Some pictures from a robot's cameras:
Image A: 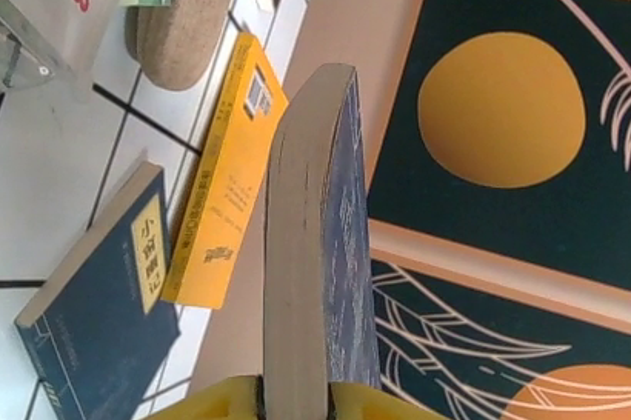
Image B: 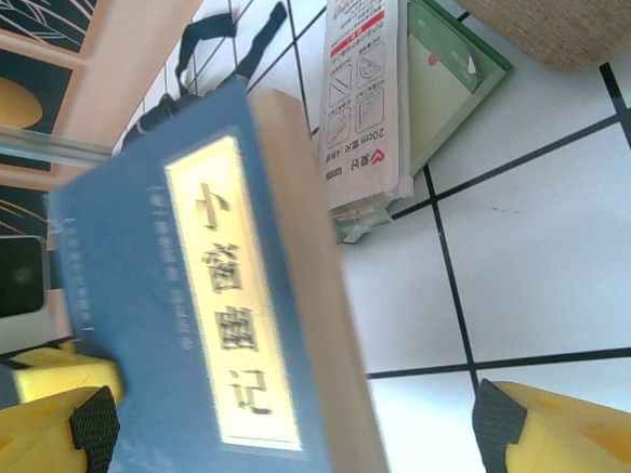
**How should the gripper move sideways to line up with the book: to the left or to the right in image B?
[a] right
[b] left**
b

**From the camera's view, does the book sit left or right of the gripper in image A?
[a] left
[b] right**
a

